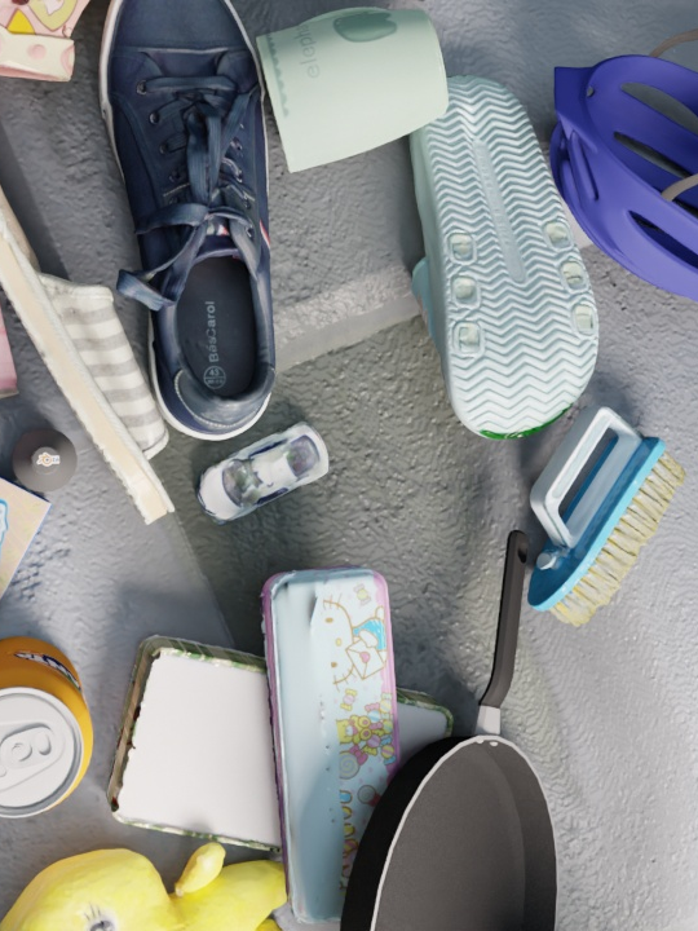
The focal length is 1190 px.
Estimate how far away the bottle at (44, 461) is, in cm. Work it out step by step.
Edge pixels: (44, 427), (44, 494)
Actual span across the view ≈ 3.9 cm
Span in the image = 494 - 427 = 67 px
Distance from the camera = focal length × actual span / span in the image = 1190 × 3.9 / 67 = 69.3 cm
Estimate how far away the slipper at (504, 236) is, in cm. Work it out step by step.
Edge pixels: (449, 80), (559, 417)
Actual span across the view ≈ 22.9 cm
Span in the image = √((559 - 449)² + (417 - 80)²) = 354 px
Distance from the camera = focal length × actual span / span in the image = 1190 × 22.9 / 354 = 77.0 cm
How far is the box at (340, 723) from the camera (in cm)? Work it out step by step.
Edge pixels: (308, 570), (337, 922)
Actual span across the view ≈ 21.3 cm
Span in the image = √((337 - 308)² + (922 - 570)²) = 353 px
Distance from the camera = focal length × actual span / span in the image = 1190 × 21.3 / 353 = 71.8 cm
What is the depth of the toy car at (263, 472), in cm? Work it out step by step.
Edge pixels: (199, 503), (324, 441)
Actual span across the view ≈ 8.9 cm
Span in the image = √((324 - 199)² + (503 - 441)²) = 140 px
Distance from the camera = focal length × actual span / span in the image = 1190 × 8.9 / 140 = 75.7 cm
